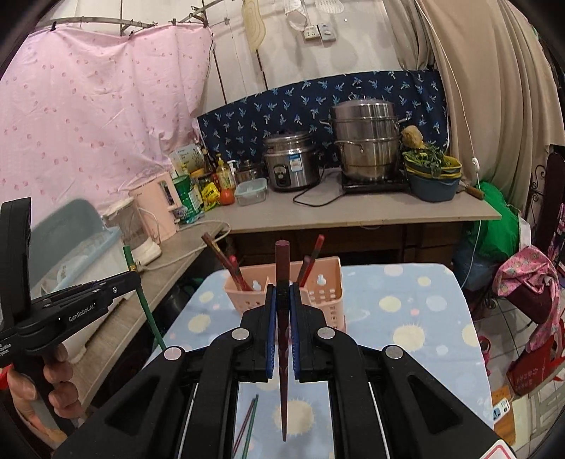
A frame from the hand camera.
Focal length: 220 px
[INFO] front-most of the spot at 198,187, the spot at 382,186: The spot at 382,186
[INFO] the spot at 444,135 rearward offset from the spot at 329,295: 40.1 centimetres
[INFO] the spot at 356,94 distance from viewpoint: 90.2 centimetres
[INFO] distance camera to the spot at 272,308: 9.7 centimetres
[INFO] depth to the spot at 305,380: 6.3 centimetres
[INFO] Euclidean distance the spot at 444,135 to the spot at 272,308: 118.1 centimetres
